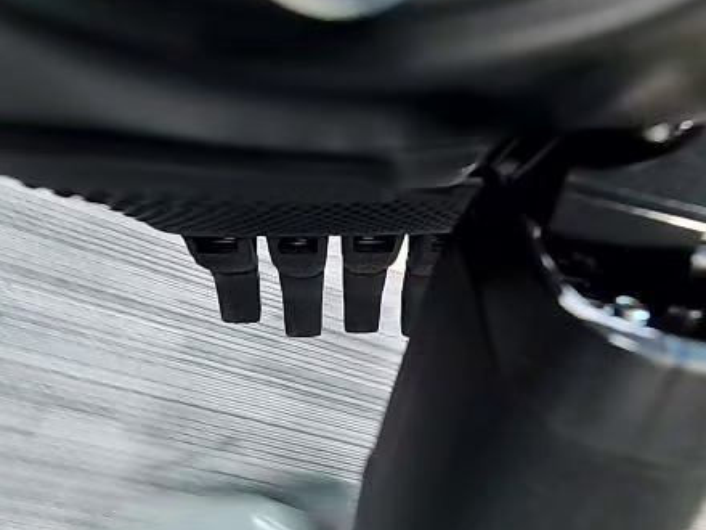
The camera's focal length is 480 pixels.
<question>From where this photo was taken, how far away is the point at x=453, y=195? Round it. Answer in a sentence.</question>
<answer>Seen from the camera, the point at x=453, y=195 lies at a depth of 7 cm.</answer>
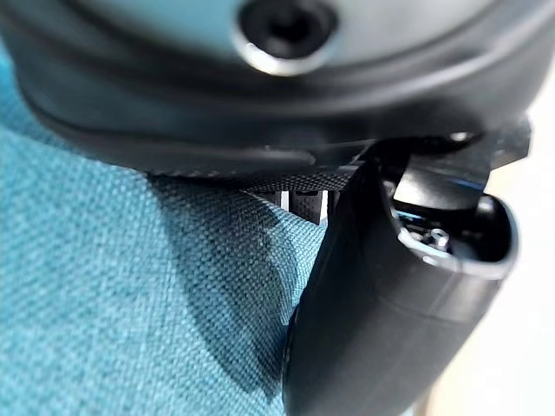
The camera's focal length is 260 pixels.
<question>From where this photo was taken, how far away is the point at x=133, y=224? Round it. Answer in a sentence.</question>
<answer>Seen from the camera, the point at x=133, y=224 lies at a depth of 7 cm.</answer>
